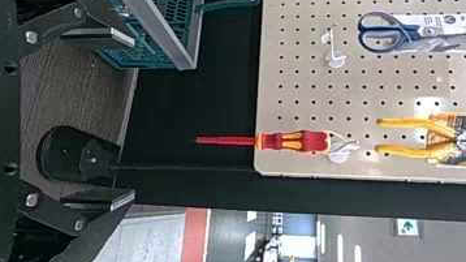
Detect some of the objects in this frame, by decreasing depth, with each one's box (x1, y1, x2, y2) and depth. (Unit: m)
white pegboard hook: [322, 22, 348, 68], 0.500 m
white pegboard hook: [327, 132, 361, 164], 0.445 m
red screwdriver: [195, 130, 331, 154], 0.379 m

